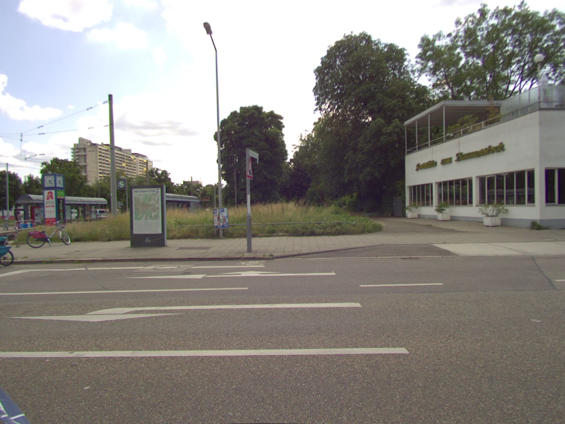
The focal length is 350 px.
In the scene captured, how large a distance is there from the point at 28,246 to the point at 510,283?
1662 centimetres

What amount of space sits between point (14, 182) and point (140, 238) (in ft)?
247

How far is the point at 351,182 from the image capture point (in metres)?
36.6

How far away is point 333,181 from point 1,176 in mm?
70332

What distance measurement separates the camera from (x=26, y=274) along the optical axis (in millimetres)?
9358

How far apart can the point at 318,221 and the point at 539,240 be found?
28.0ft

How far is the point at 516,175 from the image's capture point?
16.8m

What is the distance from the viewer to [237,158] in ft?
200

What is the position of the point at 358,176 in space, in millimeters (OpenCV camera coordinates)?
(6600, -2989, 30850)

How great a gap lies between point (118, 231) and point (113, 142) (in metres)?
9.64

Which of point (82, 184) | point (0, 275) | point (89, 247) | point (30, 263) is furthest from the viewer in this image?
point (82, 184)

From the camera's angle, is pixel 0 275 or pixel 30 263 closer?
pixel 0 275

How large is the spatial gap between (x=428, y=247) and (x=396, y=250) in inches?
45.8

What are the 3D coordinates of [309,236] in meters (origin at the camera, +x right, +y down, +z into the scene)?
(1.21, 1.07, 15.63)

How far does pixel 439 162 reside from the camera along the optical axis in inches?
909

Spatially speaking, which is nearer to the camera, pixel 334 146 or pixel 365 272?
pixel 365 272

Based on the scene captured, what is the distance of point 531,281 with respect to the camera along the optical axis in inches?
254

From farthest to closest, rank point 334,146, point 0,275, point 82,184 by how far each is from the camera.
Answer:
1. point 82,184
2. point 334,146
3. point 0,275

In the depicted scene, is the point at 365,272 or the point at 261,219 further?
the point at 261,219

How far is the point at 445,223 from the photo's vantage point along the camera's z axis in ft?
68.4

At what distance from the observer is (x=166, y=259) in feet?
36.6

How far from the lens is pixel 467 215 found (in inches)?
793

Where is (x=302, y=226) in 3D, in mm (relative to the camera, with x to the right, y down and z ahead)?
(881, 634, 16025)
